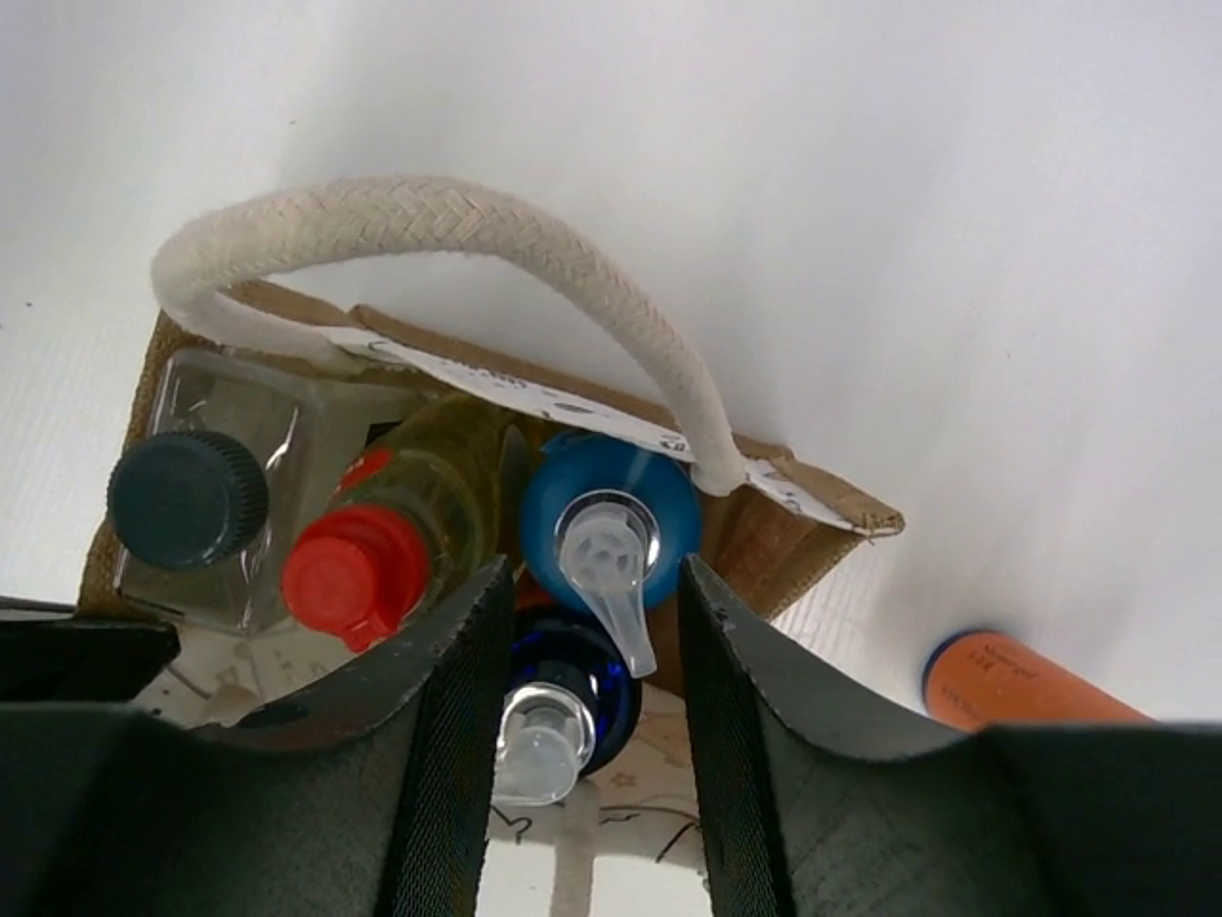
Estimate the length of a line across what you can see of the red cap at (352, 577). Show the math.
Physical span ≈ 3.1 cm
Endpoints: (314, 629), (400, 514)
Apparent span = √((400 - 314)² + (629 - 514)²) = 144 px
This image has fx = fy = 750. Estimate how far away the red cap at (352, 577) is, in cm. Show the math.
Distance from the camera = focal length × physical span / apparent span = 750 × 3.1 / 144 = 16.1 cm
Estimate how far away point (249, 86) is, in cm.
34.7
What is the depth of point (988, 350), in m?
0.354
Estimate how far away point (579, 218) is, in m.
0.351
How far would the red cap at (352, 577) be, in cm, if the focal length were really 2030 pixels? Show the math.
Distance from the camera = focal length × physical span / apparent span = 2030 × 3.1 / 144 = 43.7 cm
